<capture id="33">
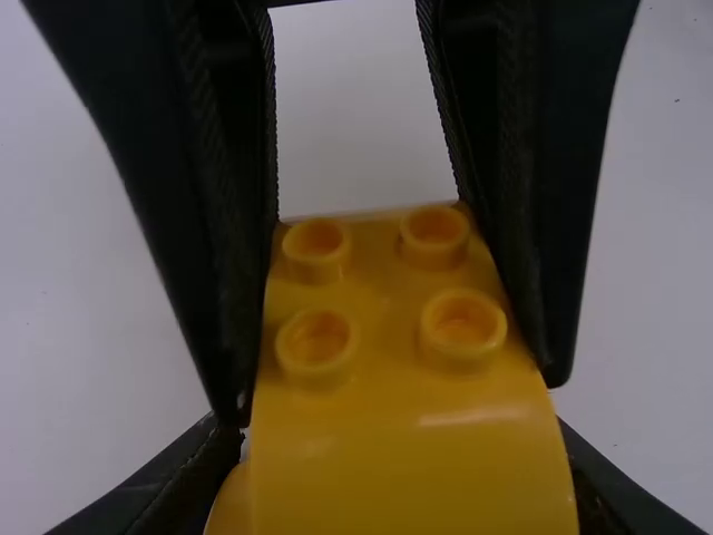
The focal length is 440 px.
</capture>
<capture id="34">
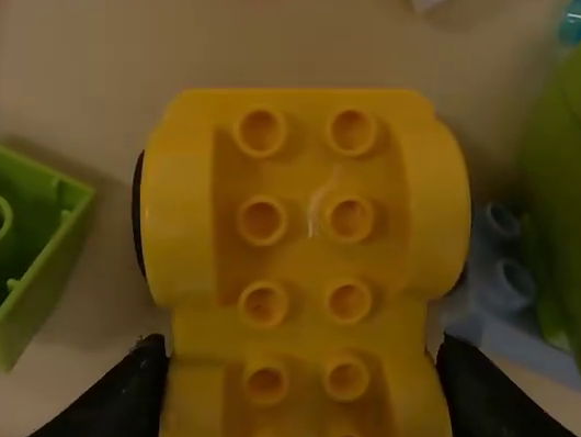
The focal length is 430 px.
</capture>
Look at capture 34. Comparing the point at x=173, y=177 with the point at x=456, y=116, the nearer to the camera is the point at x=173, y=177.
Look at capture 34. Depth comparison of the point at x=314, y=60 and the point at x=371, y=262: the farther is the point at x=314, y=60.
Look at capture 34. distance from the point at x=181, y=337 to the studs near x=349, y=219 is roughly 3.3 cm
